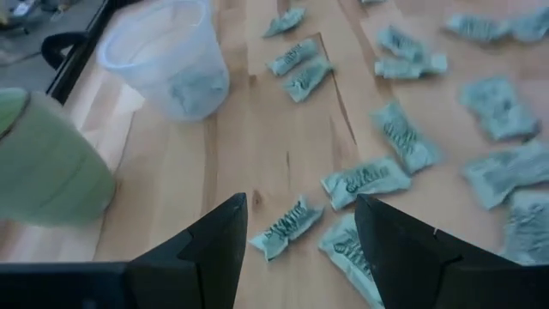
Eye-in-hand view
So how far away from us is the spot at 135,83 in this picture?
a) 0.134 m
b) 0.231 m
b) 0.231 m
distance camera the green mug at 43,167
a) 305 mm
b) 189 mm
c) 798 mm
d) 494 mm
b) 189 mm
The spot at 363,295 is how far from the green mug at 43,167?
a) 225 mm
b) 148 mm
a) 225 mm
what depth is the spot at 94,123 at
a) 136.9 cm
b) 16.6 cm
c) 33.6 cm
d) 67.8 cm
c) 33.6 cm
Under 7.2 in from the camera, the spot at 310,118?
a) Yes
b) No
b) No
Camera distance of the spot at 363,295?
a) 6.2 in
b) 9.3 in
a) 6.2 in
